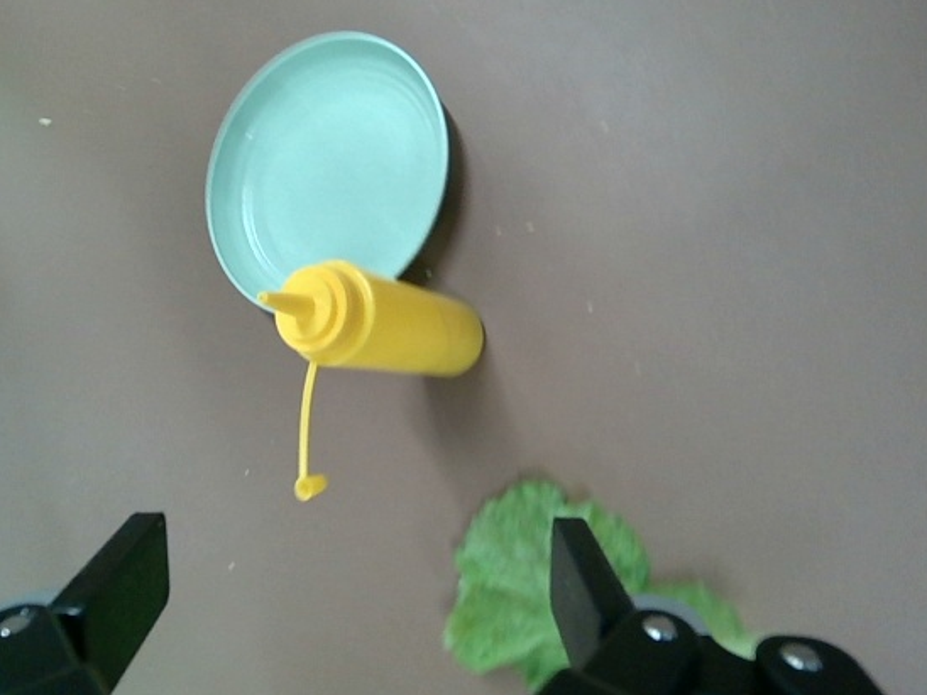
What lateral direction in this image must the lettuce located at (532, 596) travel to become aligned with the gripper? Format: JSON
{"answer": "left"}
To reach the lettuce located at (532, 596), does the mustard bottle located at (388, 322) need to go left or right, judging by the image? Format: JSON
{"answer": "right"}
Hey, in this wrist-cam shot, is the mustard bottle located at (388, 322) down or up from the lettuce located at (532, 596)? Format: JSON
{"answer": "up"}
